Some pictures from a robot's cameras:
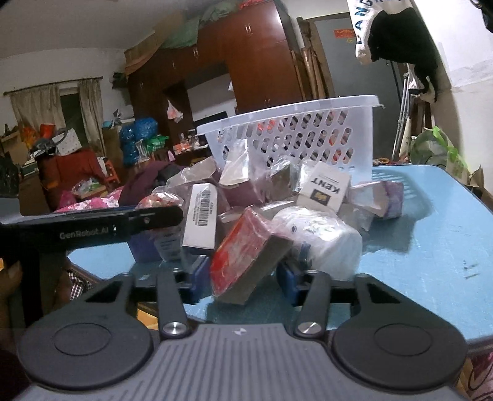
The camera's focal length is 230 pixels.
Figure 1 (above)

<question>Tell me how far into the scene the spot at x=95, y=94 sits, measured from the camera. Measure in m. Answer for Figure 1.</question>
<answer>The depth is 3.07 metres.</answer>
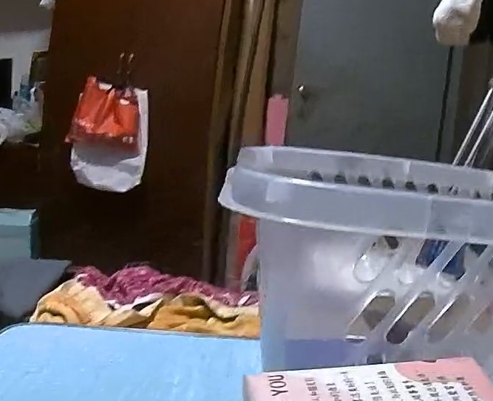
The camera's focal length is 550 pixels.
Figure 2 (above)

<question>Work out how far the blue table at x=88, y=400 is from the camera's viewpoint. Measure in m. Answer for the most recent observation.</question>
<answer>The depth is 0.28 metres.</answer>
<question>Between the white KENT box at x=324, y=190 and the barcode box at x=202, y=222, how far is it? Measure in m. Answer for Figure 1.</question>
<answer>Around 0.11 metres.</answer>
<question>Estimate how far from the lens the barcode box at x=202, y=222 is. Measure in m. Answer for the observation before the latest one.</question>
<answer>About 0.19 metres from the camera.</answer>
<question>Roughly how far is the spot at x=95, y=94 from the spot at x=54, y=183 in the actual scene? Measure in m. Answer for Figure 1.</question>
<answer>It's about 1.87 metres.</answer>
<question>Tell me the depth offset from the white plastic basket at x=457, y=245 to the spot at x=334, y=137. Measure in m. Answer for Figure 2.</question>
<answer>2.49 metres, approximately.</answer>
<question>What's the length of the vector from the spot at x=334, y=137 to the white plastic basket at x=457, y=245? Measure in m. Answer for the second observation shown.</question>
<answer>Around 2.53 metres, point to point.</answer>
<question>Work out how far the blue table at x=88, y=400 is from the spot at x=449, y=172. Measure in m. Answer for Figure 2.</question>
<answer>Just about 0.28 metres.</answer>
